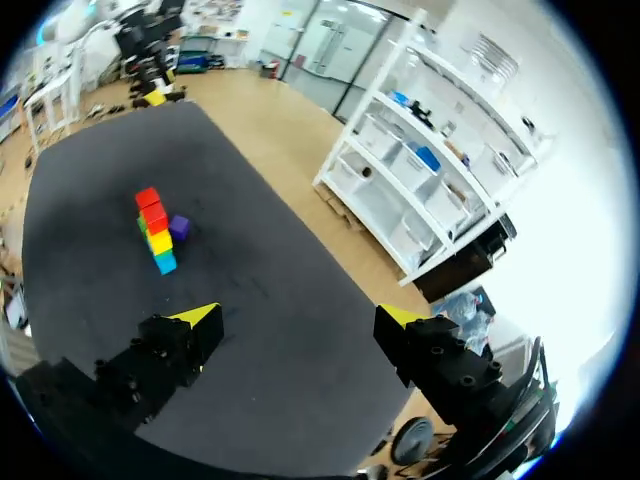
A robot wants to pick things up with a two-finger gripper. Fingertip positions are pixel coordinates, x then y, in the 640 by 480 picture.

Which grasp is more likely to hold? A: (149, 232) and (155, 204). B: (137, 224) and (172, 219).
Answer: B

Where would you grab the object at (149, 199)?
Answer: [[139, 229], [170, 216]]

